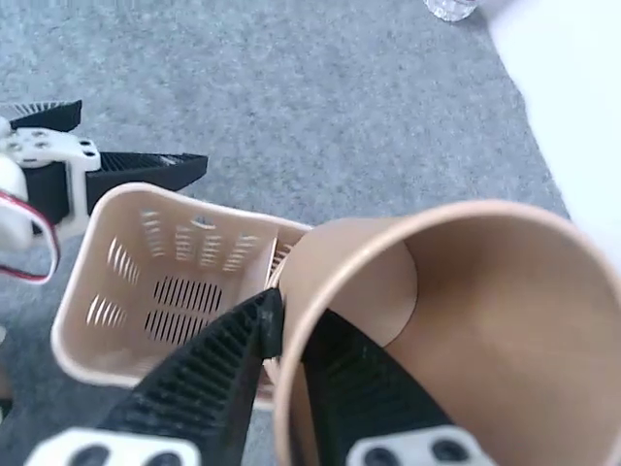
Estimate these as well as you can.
Question: How far apart are the point at x=108, y=93 and the point at x=301, y=183 in real space, point to point? Tell me briefly.
Answer: Somewhere around 18.1 cm.

Question: Tell me the distance from the viewpoint to the point at x=108, y=93. Tell me briefly.
Answer: About 37.6 cm from the camera.

Question: i need the depth for the point at x=161, y=449
Tell me briefly.
Answer: About 7.4 cm from the camera.

Question: The point at x=347, y=407 is it farther from camera than the point at x=305, y=170? (Y/N)
Answer: N.

Question: Work out how far the point at x=301, y=183 is from the camera's viewpoint. Tell me briefly.
Answer: 40.8 cm from the camera.

